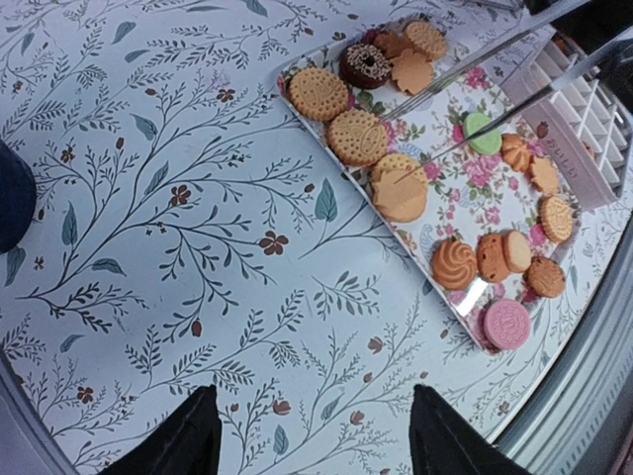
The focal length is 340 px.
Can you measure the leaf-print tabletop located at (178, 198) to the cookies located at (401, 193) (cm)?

Around 15.9 centimetres

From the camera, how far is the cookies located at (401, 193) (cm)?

Around 23.4 centimetres

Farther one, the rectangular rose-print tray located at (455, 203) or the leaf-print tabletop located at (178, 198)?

The rectangular rose-print tray

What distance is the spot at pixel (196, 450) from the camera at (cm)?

Around 7.3 centimetres

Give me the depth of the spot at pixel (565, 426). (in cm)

Around 25.6 centimetres

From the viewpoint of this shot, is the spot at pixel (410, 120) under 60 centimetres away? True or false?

True

